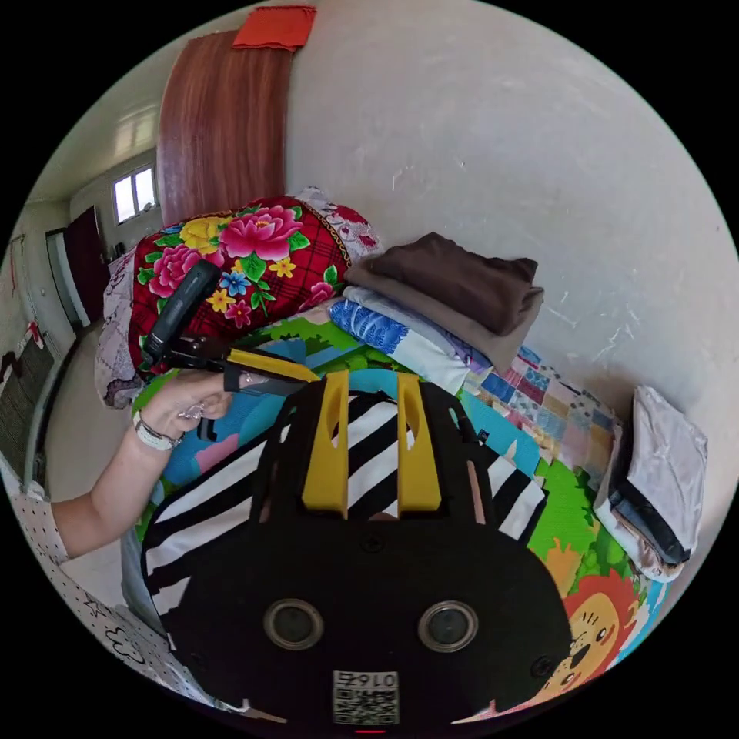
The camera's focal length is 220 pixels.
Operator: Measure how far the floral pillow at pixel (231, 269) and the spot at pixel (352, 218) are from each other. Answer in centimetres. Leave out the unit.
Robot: 46.8
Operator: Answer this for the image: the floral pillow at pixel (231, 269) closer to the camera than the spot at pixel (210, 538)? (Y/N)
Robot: N
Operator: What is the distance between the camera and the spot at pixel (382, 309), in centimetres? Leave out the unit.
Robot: 50.0
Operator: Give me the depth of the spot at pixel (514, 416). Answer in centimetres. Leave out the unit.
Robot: 42.0
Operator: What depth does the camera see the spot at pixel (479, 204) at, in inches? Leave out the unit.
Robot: 18.5
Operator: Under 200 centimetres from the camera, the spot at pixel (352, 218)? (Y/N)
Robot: Y
